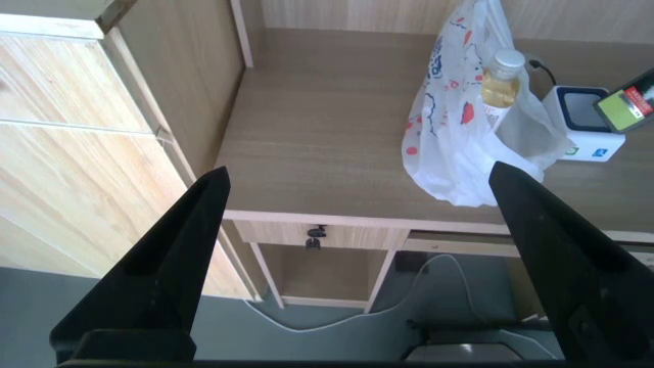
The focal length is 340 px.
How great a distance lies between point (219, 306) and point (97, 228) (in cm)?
50.7

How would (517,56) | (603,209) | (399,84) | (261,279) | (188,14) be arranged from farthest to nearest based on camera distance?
(261,279)
(399,84)
(603,209)
(188,14)
(517,56)

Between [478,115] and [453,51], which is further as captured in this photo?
[453,51]

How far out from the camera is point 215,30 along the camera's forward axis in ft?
1.71

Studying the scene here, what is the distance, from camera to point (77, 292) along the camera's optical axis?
1140 millimetres

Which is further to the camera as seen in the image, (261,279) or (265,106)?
(261,279)

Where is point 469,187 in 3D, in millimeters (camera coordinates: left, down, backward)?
(-190, -5, -435)

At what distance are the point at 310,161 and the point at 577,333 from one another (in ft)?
1.49

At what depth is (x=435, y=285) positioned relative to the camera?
1.11 m

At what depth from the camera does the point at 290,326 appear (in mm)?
1047

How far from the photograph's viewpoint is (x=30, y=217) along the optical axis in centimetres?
67.5

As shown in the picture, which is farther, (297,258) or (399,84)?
(297,258)

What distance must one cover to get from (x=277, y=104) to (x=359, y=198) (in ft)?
0.77

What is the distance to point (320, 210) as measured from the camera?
0.48 meters

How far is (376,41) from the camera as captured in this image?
70.4 cm

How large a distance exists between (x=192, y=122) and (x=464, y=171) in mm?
376

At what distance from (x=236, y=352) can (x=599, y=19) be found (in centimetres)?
119.1

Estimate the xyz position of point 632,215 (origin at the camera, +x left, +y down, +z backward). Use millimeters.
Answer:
(-438, 33, -473)

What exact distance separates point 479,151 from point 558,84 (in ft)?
1.23

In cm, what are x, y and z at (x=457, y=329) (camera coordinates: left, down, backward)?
(-41.7, 42.2, -103.9)

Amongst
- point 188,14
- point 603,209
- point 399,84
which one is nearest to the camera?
point 188,14

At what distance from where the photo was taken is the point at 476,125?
1.330 feet

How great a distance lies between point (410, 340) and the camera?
40.28 inches
